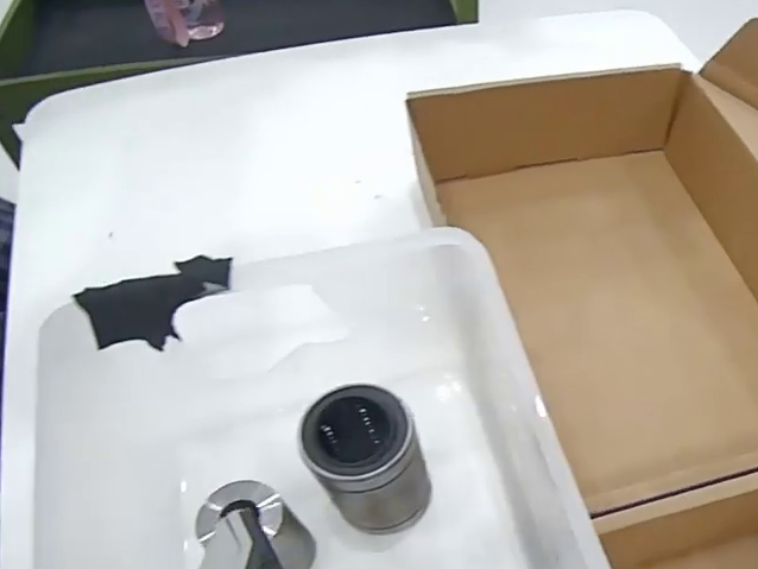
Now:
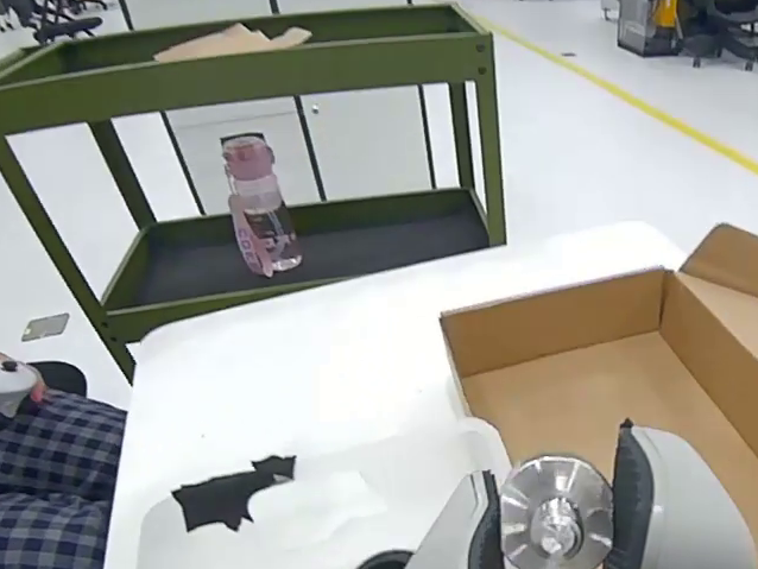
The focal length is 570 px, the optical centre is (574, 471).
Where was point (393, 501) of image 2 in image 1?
[356, 325]
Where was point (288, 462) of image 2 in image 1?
[221, 266]
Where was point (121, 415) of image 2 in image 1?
[9, 207]
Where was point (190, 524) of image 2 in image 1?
[102, 339]
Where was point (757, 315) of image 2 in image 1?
out of view
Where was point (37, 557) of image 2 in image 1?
out of view
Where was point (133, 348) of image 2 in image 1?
[20, 127]
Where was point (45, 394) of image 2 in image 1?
out of view
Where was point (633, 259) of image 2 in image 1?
[643, 55]
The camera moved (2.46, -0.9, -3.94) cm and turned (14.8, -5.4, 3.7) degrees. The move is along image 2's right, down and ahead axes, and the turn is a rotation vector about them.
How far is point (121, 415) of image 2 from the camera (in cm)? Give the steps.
Same point in image 1: (9, 207)
Lens distortion: too large to triangulate
Depth by eye ~ 61.6 cm
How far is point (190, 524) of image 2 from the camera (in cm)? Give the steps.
Same point in image 1: (102, 339)
Lens distortion: too large to triangulate
Depth by eye ~ 31.5 cm
